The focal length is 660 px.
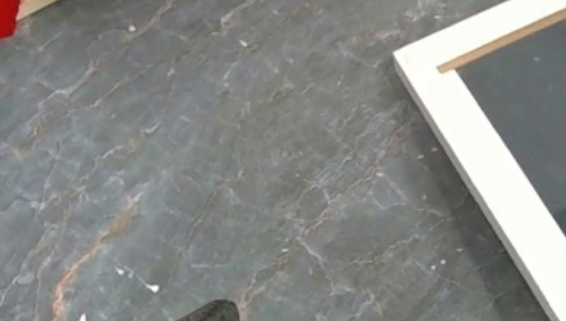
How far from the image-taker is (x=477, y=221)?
0.42 m

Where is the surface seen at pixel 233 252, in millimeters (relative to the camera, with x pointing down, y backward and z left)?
(60, -443, 30)

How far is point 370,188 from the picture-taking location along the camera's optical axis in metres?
0.44

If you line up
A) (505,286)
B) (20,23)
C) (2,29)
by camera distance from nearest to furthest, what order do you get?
1. (2,29)
2. (505,286)
3. (20,23)

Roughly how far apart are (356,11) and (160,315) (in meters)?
0.25

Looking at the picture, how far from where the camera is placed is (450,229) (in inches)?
16.68

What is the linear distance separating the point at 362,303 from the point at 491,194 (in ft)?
0.35

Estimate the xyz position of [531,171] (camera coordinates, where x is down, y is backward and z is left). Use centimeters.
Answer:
(0.6, -40.9, -16.0)

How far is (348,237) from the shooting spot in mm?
434

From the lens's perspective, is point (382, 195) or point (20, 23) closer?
point (382, 195)

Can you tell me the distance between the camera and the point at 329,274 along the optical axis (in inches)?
16.84

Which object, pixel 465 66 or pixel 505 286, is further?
pixel 465 66

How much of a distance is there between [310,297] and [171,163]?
131 millimetres

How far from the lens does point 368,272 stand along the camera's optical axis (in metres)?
0.42

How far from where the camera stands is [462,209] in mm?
427

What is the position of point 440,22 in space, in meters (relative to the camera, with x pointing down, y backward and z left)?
(-0.100, -0.476, -0.114)

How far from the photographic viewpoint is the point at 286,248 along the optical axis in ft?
1.44

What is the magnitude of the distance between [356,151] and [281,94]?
0.07m

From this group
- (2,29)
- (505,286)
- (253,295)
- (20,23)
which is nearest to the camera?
(2,29)

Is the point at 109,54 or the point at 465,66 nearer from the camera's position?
the point at 465,66

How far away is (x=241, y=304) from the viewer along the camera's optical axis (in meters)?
0.43

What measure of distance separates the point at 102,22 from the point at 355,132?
0.20 metres

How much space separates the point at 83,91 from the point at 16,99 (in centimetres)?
4.5
